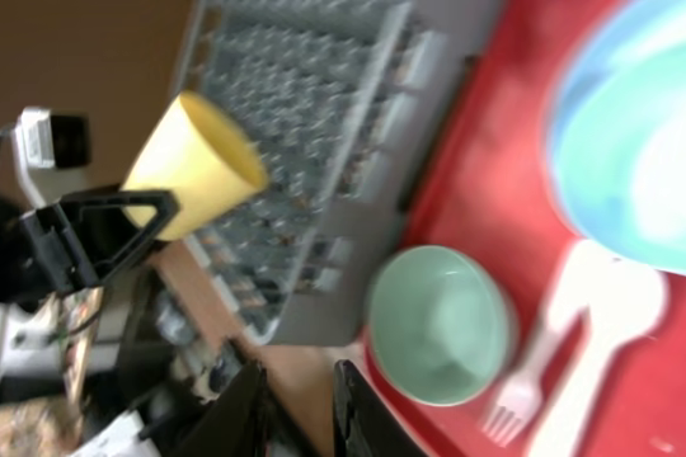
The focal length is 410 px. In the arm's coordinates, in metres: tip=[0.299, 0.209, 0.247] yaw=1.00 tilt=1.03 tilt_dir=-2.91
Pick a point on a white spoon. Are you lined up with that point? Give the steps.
White spoon: at (628, 300)
Spot straight below the gripper: (611, 338)
Gap right in the picture ≈ 0.011 m
Gap up in the picture ≈ 0.023 m
Picture right, in the arm's axes = (cos(yaw), sin(yaw)) = (cos(1.00), sin(1.00)) = (0.540, 0.841)
Picture up, in the arm's axes = (-sin(yaw), cos(yaw)) = (-0.841, 0.540)
Move = gap right * picture right + gap up * picture up = 0.011 * (0.540, 0.841) + 0.023 * (-0.841, 0.540) = (-0.013, 0.022) m
New position = tip + move = (0.299, 0.209) + (-0.013, 0.022) = (0.286, 0.231) m
Distance to move = sqrt((-0.013)^2 + 0.022^2) = 0.026 m
Lined up (within 0.02 m)? 0.026 >= 0.02, so no
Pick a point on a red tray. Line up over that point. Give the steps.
Red tray: at (484, 215)
Spot straight below the gripper: (611, 338)
Gap right in the picture ≈ -0.078 m
Gap up in the picture ≈ 0.094 m
Picture right, in the arm's axes = (cos(yaw), sin(yaw)) = (cos(1.00), sin(1.00)) = (0.540, 0.841)
Picture up, in the arm's axes = (-sin(yaw), cos(yaw)) = (-0.841, 0.540)
Move = gap right * picture right + gap up * picture up = -0.078 * (0.540, 0.841) + 0.094 * (-0.841, 0.540) = (-0.121, -0.015) m
New position = tip + move = (0.299, 0.209) + (-0.121, -0.015) = (0.178, 0.194) m
Distance to move = sqrt((-0.121)^2 + (-0.015)^2) = 0.122 m
Lined up before the move (within 0.02 m)? 0.122 >= 0.02, so no
